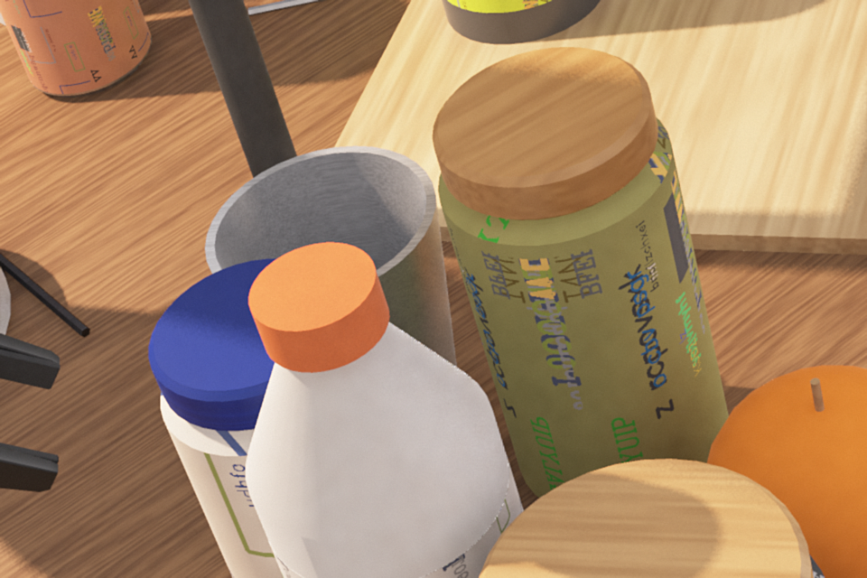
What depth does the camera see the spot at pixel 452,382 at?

0.54m.

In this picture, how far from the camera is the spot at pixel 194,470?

0.61m.

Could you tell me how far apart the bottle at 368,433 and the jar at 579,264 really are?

0.11m.

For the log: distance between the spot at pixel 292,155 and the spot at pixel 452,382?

0.26m.

